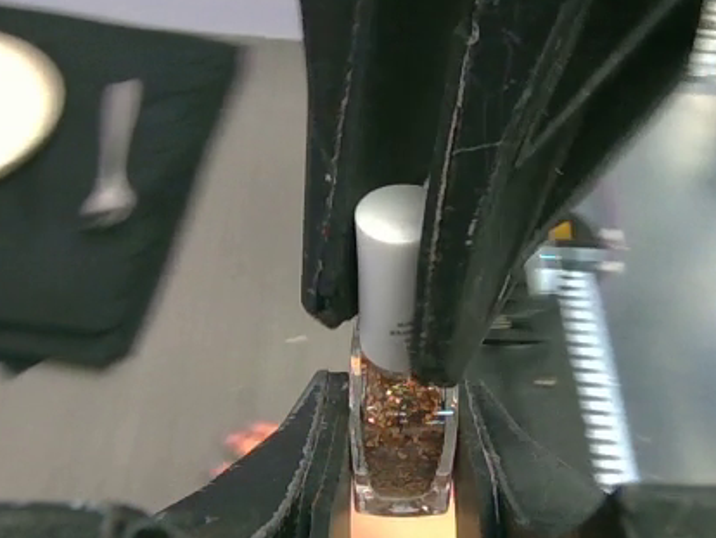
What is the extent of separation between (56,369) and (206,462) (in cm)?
12.1

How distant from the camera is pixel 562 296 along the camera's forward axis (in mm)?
519

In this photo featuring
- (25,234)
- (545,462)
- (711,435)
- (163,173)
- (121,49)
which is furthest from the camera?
(121,49)

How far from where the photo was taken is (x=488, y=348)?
484mm

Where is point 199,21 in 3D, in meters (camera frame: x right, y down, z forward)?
(-0.163, -0.256, 0.735)

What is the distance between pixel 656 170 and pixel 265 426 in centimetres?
43.0

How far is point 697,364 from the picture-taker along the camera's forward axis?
0.488m

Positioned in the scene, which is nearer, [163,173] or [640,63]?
[640,63]

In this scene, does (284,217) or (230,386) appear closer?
(230,386)

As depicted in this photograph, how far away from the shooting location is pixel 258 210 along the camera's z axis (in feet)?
1.815

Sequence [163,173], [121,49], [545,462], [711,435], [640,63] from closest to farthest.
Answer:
[545,462] < [640,63] < [711,435] < [163,173] < [121,49]

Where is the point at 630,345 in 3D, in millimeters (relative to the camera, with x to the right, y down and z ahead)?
(206, 57, 495)

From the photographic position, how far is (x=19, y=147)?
0.557m

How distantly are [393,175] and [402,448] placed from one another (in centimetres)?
4.9

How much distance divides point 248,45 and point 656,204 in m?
0.416

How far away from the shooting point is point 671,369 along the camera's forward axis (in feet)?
1.588

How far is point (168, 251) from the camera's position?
1.700 ft

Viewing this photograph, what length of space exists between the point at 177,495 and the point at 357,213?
35.4 centimetres

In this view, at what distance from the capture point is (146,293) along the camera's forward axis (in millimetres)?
491

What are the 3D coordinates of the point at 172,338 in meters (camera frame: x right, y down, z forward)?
(-0.127, 0.048, 0.476)

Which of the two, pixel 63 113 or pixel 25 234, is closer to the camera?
pixel 25 234

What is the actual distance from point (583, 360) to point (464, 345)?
40.4cm

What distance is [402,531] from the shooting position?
36.6 cm
